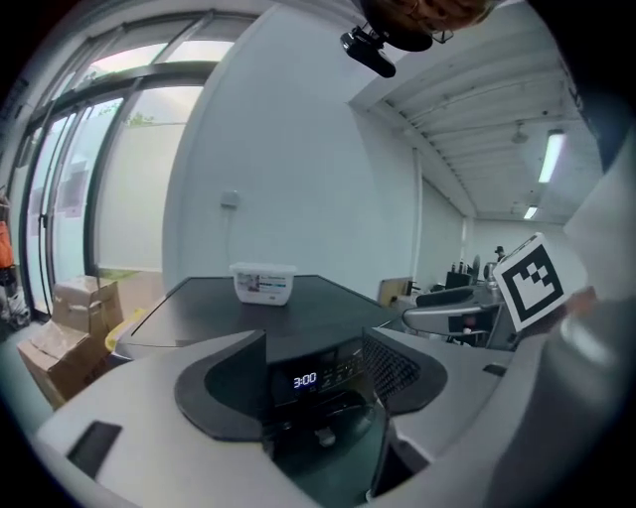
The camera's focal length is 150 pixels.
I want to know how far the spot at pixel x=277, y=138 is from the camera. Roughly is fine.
~84 centimetres
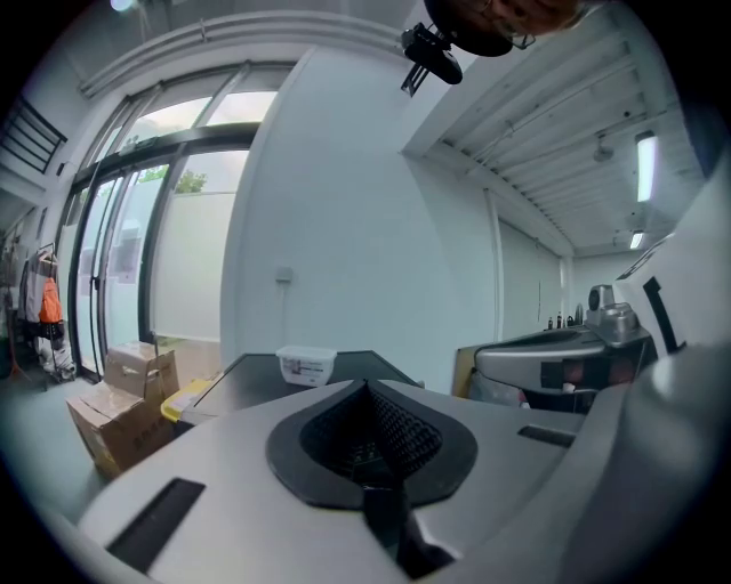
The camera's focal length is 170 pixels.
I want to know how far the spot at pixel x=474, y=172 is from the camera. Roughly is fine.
~141 centimetres
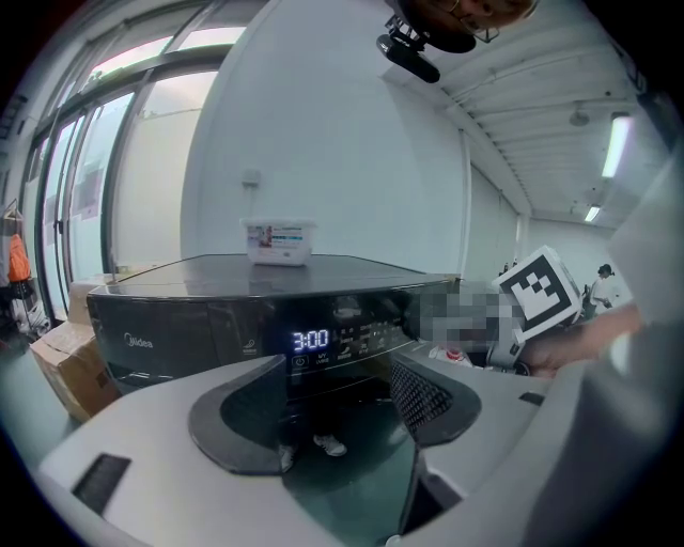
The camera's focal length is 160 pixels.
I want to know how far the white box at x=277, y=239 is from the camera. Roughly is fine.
~31 centimetres
